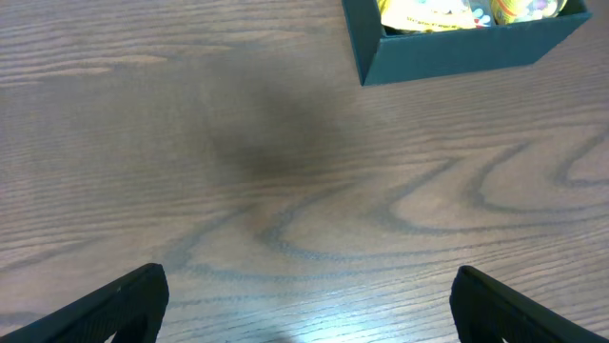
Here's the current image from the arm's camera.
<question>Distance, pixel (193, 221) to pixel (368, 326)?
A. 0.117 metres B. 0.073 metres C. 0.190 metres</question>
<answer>C</answer>
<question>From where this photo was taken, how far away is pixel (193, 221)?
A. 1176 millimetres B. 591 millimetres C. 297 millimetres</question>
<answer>C</answer>
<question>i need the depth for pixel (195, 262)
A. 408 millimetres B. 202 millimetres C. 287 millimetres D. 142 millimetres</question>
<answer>C</answer>
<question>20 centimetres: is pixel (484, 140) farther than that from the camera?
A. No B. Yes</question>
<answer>B</answer>
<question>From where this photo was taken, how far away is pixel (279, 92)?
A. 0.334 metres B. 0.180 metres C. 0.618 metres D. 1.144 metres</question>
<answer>A</answer>
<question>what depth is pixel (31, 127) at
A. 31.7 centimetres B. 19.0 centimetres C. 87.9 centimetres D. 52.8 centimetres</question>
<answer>A</answer>
